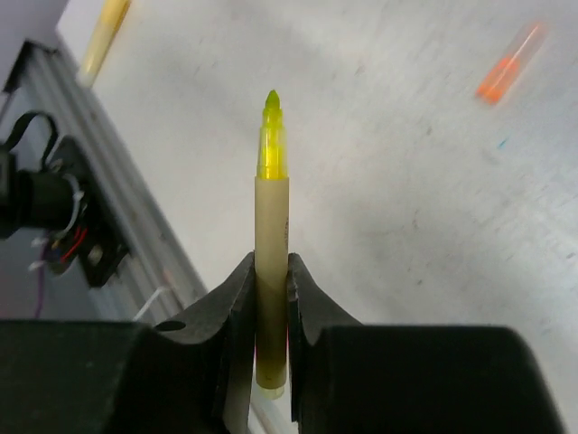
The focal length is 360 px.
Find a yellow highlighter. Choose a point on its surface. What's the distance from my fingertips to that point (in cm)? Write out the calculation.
Where the fingertips would meet: pixel (274, 261), depth ~ 14.9 cm
Yellow highlighter: pixel (272, 181), depth ~ 10.9 cm
Ahead = object depth - fingertip depth = 10.9 - 14.9 = -4.0 cm
Right of the fingertips ~ 0.1 cm
Down from the fingertips ~ -2.9 cm
Total distance = sqrt(ahead**2 + right**2 + down**2) = sqrt((-4.0)**2 + 0.1**2 + (-2.9)**2) = 4.9 cm
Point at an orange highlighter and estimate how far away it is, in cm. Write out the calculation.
Location: (497, 83)
Opposite edges: (484, 99), (542, 24)
Apparent size = sqrt((542 - 484)**2 + (99 - 24)**2) = 95 px
True size ~ 4.8 cm
Depth = focal length * true size / apparent size = 360 * 4.8 / 95 = 18.2 cm
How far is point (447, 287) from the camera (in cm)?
19.7
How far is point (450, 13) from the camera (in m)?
0.21
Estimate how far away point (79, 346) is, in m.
0.03
